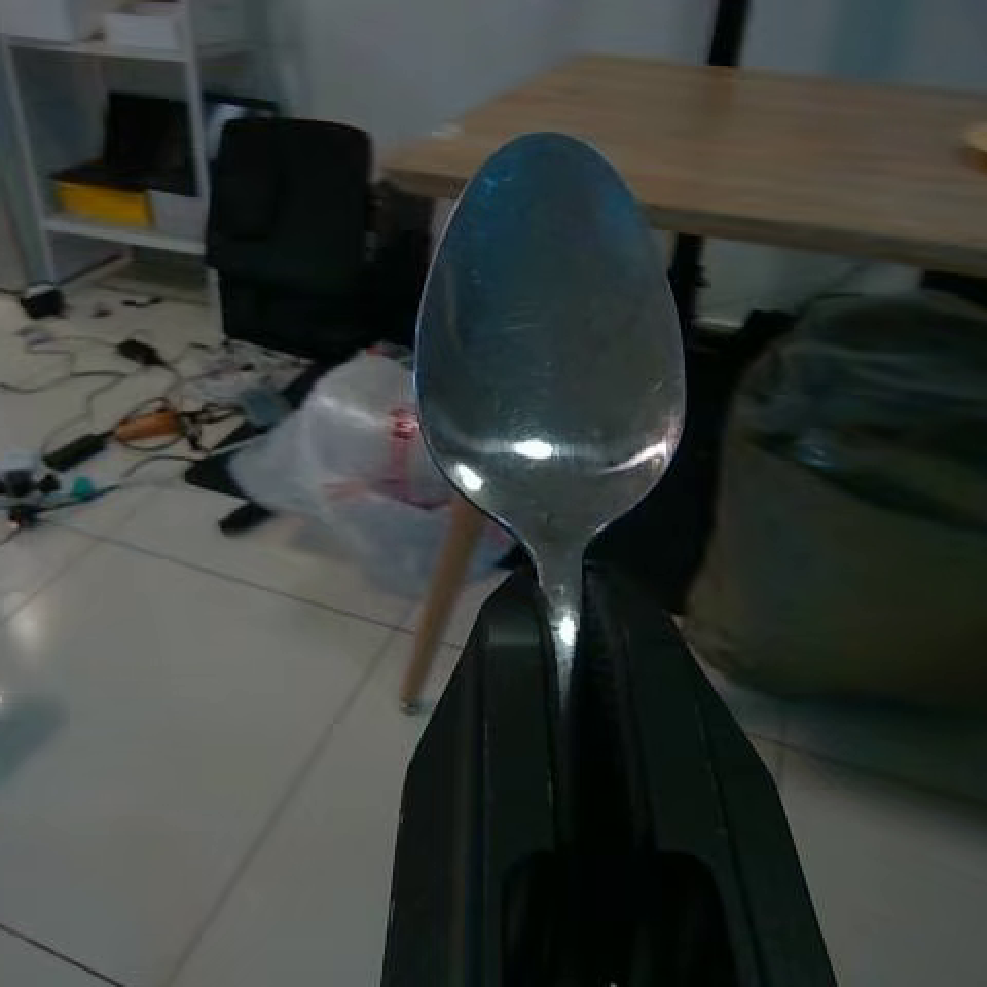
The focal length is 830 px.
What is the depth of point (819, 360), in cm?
93.4
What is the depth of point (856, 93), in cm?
90.2
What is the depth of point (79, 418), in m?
1.521
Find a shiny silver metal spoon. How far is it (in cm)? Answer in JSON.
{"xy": [550, 354], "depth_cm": 11.9}
